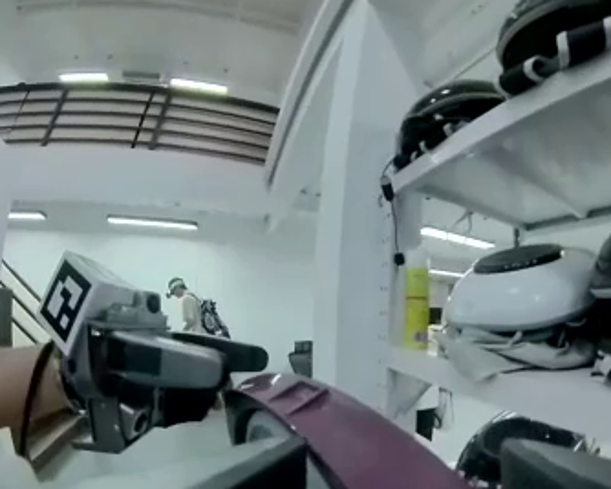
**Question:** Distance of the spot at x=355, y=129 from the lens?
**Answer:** Approximately 748 millimeters.

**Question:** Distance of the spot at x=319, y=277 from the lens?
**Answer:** Approximately 801 millimeters.

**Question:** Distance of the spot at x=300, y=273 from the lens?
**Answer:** Approximately 4409 millimeters.

